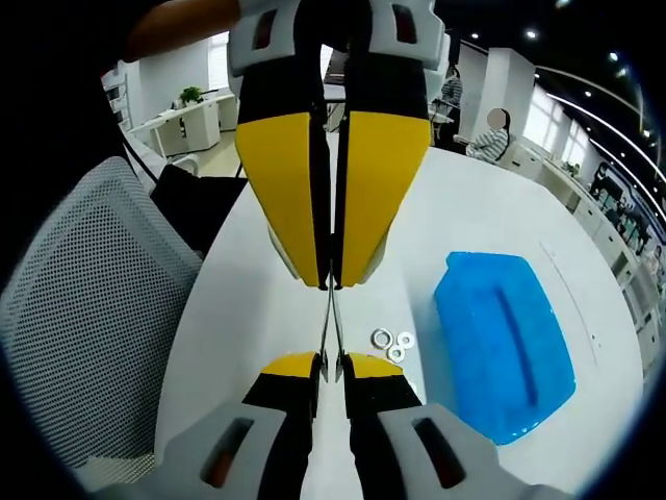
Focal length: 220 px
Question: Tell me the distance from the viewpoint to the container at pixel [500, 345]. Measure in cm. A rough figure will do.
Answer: about 16 cm

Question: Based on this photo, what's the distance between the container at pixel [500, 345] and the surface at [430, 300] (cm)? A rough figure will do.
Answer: about 9 cm

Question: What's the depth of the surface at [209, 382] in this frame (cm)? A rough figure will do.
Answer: about 13 cm

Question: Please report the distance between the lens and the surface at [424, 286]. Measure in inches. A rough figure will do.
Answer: about 8 in

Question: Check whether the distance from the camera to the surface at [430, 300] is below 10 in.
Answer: yes

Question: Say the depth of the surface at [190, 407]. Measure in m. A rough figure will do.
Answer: about 0.11 m

